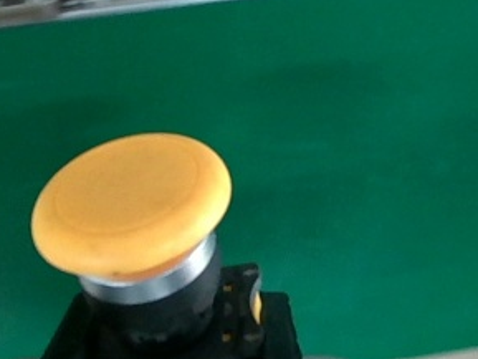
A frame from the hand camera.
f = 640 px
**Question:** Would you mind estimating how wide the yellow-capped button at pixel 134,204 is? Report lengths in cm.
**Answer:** approx. 4.2 cm

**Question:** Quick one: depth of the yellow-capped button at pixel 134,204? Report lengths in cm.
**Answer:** approx. 13.1 cm

